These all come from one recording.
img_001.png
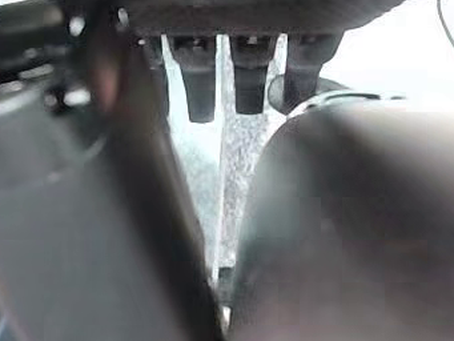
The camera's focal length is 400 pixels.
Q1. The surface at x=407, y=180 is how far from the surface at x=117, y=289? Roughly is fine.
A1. about 0.07 metres

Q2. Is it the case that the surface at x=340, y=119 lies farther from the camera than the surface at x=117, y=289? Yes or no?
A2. yes

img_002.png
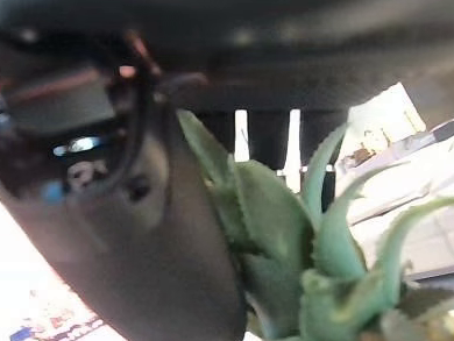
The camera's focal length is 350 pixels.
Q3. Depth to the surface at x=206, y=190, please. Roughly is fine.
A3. about 0.08 metres

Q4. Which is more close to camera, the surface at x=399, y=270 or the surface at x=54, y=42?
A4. the surface at x=54, y=42

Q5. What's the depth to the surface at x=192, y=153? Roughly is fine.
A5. about 0.07 metres

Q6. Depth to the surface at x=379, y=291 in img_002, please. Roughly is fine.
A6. about 0.09 metres

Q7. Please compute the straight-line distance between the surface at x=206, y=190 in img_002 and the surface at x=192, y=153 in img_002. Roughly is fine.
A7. about 0.01 metres

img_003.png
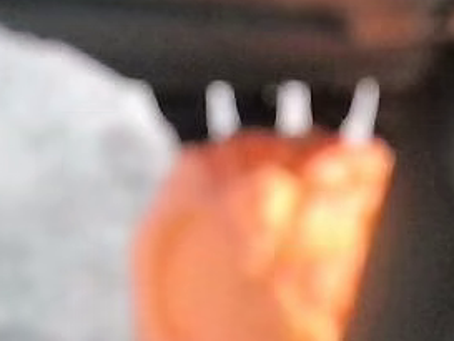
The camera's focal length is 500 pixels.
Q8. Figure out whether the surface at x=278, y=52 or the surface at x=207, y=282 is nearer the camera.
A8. the surface at x=278, y=52

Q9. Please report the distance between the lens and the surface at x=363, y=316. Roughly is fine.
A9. about 0.09 metres

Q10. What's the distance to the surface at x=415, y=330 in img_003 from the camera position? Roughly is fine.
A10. about 0.07 metres

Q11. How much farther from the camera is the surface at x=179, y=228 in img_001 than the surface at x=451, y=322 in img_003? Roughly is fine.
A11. 0.03 metres

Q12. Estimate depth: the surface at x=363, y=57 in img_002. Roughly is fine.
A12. about 0.06 metres

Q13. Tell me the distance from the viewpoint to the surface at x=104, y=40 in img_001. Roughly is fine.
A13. about 0.06 metres

